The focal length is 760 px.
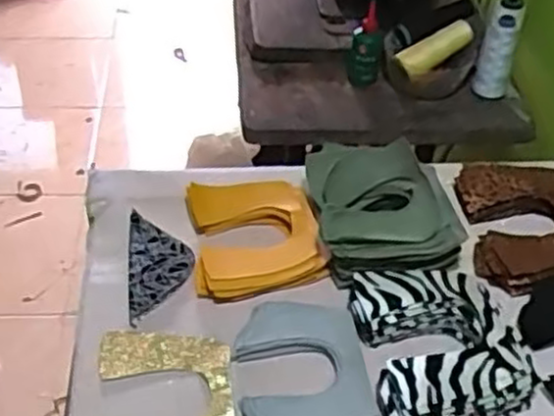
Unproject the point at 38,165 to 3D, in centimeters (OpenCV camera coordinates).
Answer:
(-65.0, -11.6, 202.7)

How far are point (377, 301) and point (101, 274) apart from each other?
289 mm

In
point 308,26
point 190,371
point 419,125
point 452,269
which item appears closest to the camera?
point 190,371

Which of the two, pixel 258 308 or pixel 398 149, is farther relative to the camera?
pixel 398 149

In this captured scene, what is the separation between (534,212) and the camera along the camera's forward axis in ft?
2.842

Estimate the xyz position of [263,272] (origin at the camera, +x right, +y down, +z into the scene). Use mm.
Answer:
(-14, 66, 785)

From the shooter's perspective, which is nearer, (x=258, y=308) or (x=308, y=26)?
(x=258, y=308)

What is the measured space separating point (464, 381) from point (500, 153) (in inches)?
16.96

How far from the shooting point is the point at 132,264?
31.16 inches

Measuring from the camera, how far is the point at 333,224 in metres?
0.778

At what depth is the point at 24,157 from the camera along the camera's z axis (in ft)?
6.672

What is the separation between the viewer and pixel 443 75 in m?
1.032

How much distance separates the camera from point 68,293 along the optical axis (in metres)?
1.668

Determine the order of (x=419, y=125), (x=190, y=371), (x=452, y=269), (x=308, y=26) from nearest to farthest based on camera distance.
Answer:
(x=190, y=371) → (x=452, y=269) → (x=419, y=125) → (x=308, y=26)

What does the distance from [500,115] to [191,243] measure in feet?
1.549

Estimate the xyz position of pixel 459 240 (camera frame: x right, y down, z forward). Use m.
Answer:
(0.188, 0.034, 0.803)

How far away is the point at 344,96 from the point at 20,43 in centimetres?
176.2

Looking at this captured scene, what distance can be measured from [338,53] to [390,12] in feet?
0.323

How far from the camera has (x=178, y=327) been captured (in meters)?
0.766

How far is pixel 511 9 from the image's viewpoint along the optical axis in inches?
39.93

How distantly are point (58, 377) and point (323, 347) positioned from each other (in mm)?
948

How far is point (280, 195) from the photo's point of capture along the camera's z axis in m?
0.851
